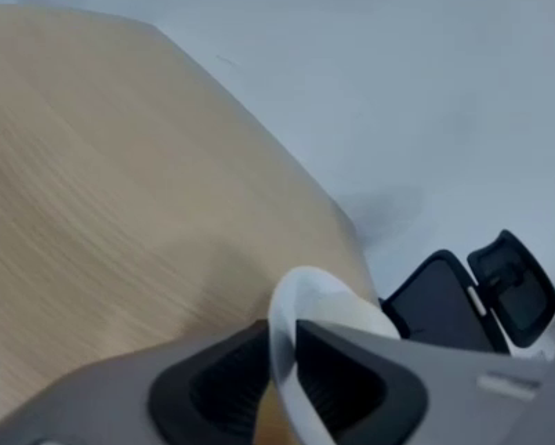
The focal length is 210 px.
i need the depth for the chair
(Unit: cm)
56.3

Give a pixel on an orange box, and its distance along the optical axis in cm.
Not found

